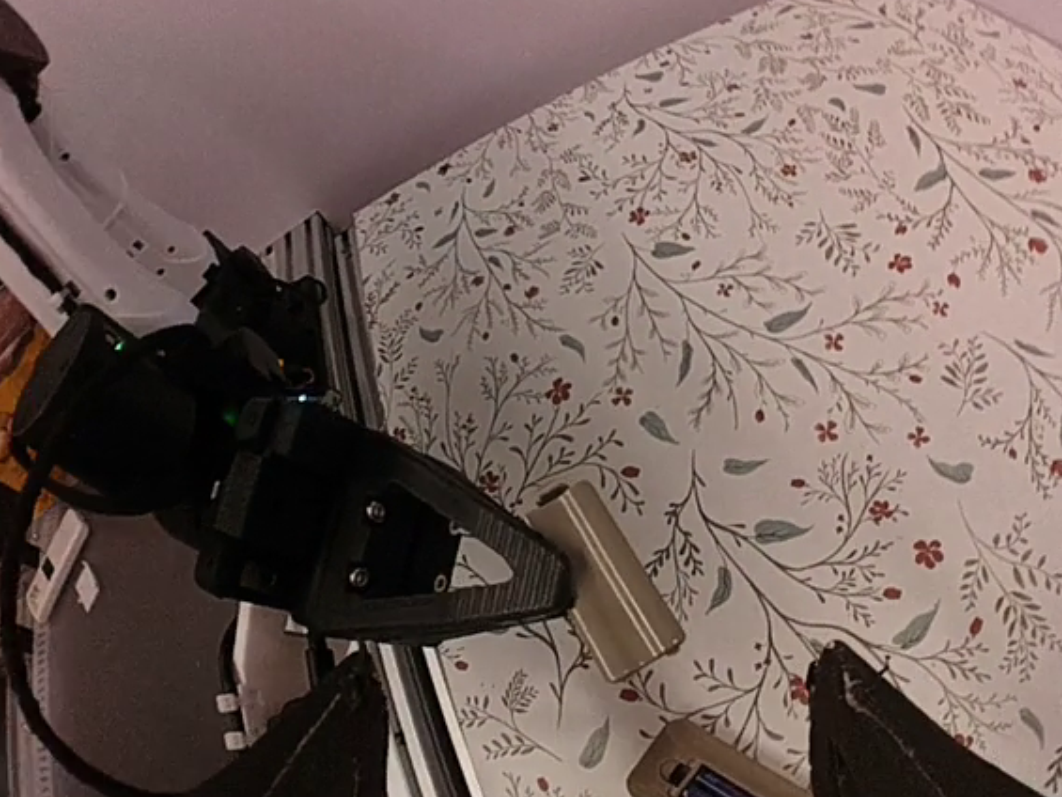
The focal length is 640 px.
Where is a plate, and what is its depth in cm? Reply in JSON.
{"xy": [602, 578], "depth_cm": 16.4}
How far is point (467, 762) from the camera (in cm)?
31.0
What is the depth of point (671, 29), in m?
0.699
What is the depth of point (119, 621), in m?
0.450
